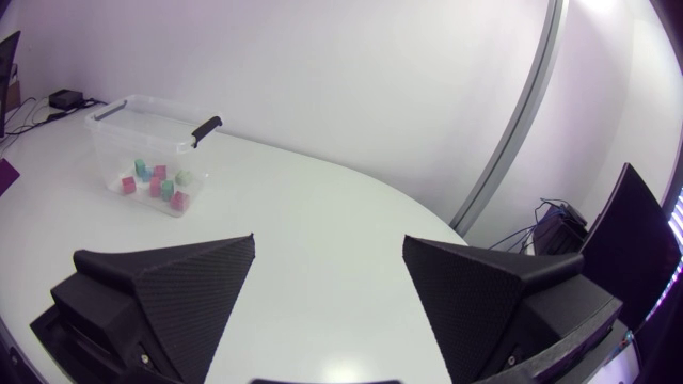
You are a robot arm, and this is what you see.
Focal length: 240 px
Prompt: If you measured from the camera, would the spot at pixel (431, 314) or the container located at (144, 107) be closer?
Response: The spot at pixel (431, 314).

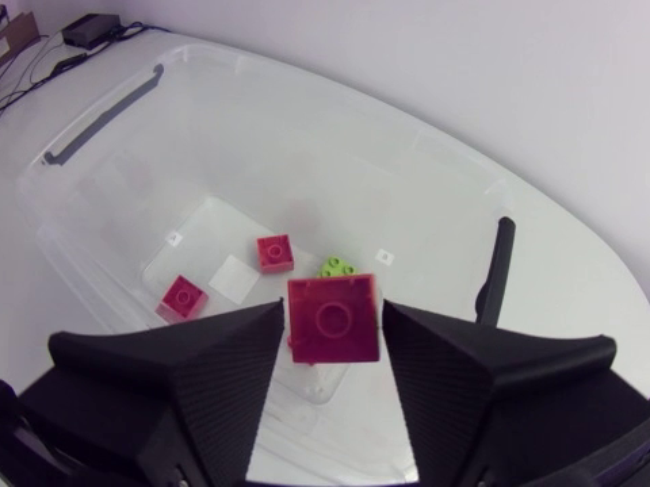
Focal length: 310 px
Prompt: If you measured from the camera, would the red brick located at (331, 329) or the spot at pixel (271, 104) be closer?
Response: The red brick located at (331, 329).

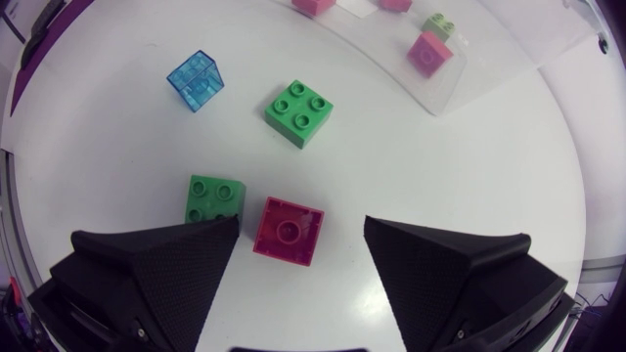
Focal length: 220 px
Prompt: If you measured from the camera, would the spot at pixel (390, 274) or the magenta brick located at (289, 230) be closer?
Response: The spot at pixel (390, 274).

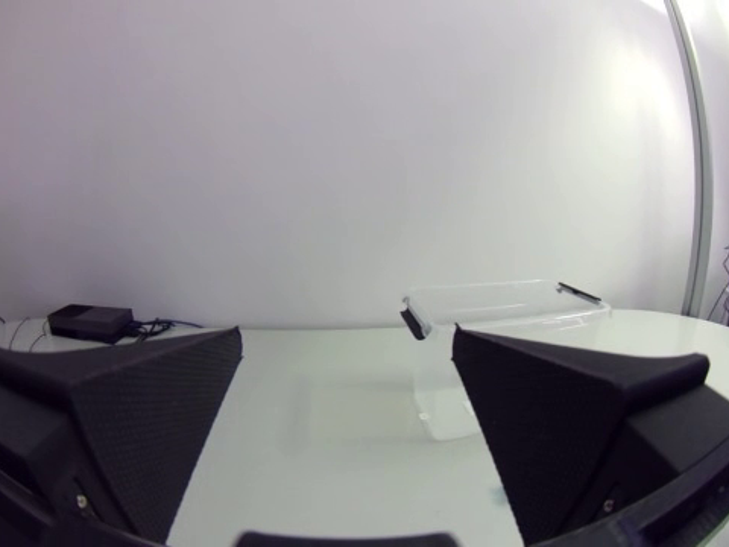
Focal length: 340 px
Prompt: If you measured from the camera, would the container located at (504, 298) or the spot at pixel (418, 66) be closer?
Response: The container located at (504, 298).

